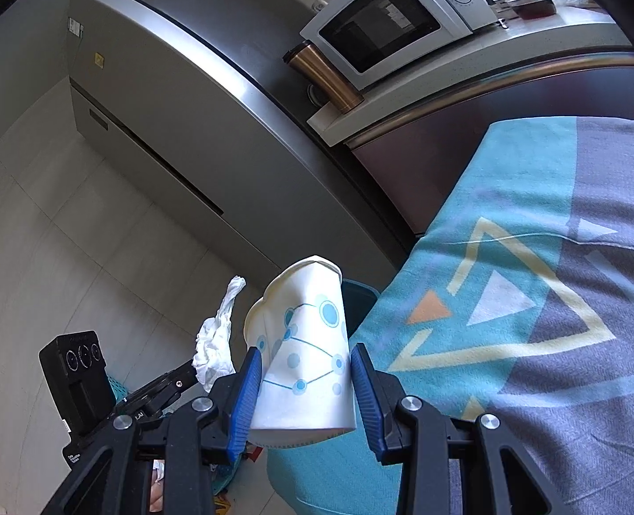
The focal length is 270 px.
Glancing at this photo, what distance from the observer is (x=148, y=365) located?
1.05 m

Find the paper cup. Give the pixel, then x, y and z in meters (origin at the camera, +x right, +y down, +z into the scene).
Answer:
(302, 343), at (-0.006, 0.036, 0.108)

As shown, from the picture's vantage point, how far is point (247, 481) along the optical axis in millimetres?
988

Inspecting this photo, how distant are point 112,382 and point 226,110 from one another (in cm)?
116.1

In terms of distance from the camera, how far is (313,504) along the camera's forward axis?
0.13 m

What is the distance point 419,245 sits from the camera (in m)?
0.24

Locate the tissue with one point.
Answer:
(216,343)

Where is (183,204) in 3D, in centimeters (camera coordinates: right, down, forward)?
(-55.2, -23.5, 102.8)

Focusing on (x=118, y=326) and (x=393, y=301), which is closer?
(x=393, y=301)

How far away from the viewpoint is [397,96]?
0.44 metres

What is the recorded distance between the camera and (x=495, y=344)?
12.9 cm

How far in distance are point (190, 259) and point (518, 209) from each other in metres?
1.36

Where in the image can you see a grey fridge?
(161, 113)

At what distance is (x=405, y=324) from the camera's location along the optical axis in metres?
0.19

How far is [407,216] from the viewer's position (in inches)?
26.85

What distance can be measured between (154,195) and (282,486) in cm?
128.8

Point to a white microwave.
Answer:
[382,21]

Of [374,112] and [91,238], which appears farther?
[91,238]

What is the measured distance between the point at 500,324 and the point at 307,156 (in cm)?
54.1

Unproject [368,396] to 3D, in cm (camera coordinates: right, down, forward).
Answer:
(1.9, 4.8, 8.5)

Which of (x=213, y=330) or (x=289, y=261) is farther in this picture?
(x=289, y=261)
